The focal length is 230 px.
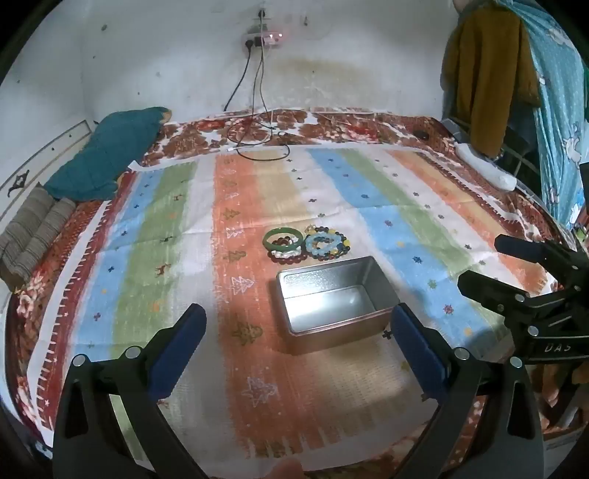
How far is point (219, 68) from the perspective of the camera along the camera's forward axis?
0.76 m

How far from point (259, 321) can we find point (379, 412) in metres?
0.20

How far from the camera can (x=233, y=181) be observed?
573 millimetres

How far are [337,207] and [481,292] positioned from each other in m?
0.42

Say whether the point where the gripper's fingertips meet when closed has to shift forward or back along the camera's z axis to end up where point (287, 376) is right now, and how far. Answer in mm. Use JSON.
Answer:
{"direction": "forward", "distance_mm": 111}

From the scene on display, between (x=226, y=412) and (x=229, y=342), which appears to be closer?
(x=226, y=412)

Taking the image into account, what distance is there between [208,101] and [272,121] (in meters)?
0.34

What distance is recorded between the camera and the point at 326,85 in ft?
3.04

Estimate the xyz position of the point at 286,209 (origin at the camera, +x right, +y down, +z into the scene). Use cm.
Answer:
(-2.5, -7.4, 49.6)

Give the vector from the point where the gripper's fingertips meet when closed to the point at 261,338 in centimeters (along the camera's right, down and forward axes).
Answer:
(-4.8, 9.0, 14.7)

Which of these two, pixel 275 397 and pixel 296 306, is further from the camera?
pixel 296 306

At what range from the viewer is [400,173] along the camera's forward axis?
69.1 cm

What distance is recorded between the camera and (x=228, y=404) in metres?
0.20

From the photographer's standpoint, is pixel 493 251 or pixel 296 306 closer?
pixel 296 306

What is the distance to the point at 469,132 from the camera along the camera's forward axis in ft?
3.03

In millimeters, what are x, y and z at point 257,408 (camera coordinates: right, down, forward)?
(-46, 188, 205)

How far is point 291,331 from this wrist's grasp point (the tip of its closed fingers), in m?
0.12

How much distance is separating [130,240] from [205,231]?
0.613 ft

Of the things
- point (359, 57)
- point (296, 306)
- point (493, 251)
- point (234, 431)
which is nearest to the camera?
point (234, 431)

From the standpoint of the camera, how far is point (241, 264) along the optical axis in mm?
372

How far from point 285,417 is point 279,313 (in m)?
0.15

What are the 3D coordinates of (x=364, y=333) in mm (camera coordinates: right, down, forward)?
(88, 119, 273)

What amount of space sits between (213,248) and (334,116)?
91.7 centimetres

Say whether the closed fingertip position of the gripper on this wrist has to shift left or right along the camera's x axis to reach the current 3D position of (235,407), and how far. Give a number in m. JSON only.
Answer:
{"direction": "left", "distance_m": 0.072}

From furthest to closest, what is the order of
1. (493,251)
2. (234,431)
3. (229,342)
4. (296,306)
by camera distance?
(493,251) → (296,306) → (229,342) → (234,431)

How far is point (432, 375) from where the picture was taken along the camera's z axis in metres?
0.06

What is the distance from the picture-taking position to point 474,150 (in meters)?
0.85
